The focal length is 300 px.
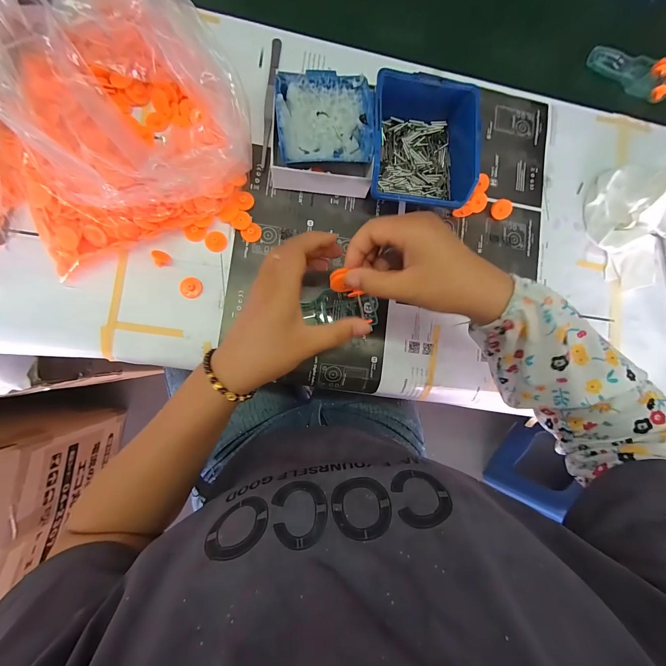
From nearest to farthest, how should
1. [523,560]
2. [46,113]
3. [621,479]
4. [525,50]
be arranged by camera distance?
[523,560] → [621,479] → [46,113] → [525,50]

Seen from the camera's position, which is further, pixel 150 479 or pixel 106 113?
pixel 106 113

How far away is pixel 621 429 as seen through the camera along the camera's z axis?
24.5cm

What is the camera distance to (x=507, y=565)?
6.43 inches

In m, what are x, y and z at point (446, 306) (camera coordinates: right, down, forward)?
(0.088, -0.020, 0.234)

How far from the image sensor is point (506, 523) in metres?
0.188

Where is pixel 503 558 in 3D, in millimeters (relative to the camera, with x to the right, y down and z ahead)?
(94, 124, 167)

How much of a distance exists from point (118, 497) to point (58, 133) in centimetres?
33.4

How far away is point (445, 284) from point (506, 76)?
1192mm

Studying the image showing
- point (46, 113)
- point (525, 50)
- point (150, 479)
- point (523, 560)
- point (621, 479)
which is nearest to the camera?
point (523, 560)

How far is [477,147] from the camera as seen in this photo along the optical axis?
31.6 centimetres

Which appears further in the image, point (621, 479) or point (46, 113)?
point (46, 113)

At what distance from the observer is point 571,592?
0.154m

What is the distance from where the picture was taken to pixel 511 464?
107.7cm

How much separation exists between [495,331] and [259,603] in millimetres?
234

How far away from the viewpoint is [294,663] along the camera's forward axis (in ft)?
0.421

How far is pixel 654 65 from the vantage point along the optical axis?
43.8 cm

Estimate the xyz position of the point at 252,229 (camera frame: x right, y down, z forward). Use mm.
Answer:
(-88, -114, 334)

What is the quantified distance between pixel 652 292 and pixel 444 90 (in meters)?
0.378

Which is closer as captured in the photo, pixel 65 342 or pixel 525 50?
pixel 65 342

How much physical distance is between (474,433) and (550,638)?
3.519 feet

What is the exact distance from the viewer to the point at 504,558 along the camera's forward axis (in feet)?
0.548

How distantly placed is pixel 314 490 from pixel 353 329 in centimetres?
12.1
